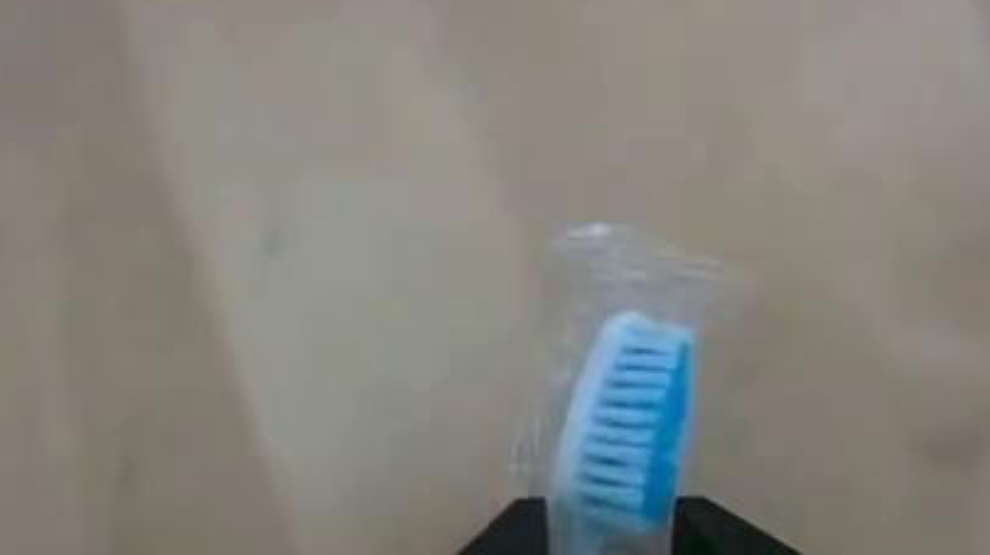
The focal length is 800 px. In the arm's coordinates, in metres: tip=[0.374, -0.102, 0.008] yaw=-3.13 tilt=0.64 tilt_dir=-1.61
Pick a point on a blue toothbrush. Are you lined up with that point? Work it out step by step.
Blue toothbrush: at (622, 426)
Spot straight below the gripper: (608, 526)
Offset right in the image ≈ 0.002 m
Offset up in the image ≈ 0.013 m
Image right, in the arm's axes = (cos(yaw), sin(yaw)) = (cos(-3.13), sin(-3.13)) = (-1.000, -0.012)
Image up, in the arm's axes = (-sin(yaw), cos(yaw)) = (0.012, -1.000)
Move = offset right × image right + offset up × image up = 0.002 × (-1.000, -0.012) + 0.013 × (0.012, -1.000) = (-0.002, -0.013) m
New position = tip + move = (0.374, -0.102) + (-0.002, -0.013) = (0.372, -0.115) m
Distance to move = √((-0.002)² + (-0.013)²) = 0.013 m
Lined up (within 0.02 m)? 0.013 < 0.02, so yes
